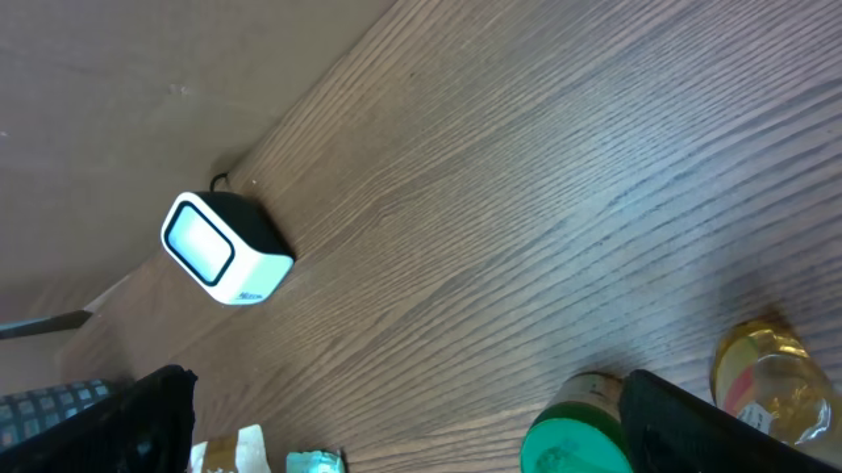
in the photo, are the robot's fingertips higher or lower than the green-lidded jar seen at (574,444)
higher

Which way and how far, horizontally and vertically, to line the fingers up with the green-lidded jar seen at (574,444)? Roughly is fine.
4 in right / 5 in down

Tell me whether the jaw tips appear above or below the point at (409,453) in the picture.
above

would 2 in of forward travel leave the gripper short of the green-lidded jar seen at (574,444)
yes

